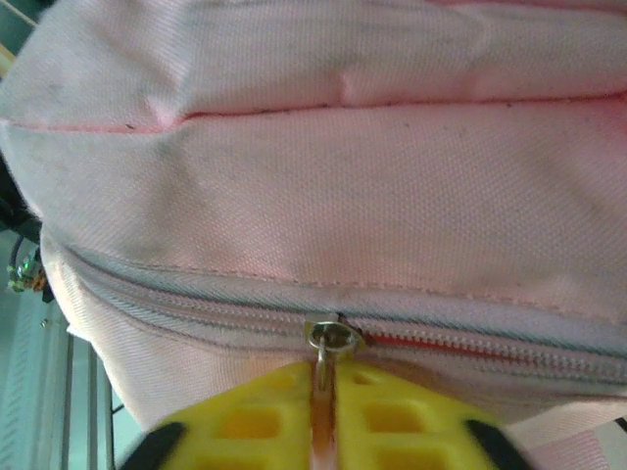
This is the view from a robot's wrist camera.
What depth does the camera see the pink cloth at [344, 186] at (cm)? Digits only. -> 7.8
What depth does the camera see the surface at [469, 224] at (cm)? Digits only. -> 7.6
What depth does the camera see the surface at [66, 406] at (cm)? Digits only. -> 34.5
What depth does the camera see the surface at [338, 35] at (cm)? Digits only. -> 7.7
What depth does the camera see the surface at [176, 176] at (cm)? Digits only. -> 8.6
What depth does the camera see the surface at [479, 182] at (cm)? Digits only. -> 7.6
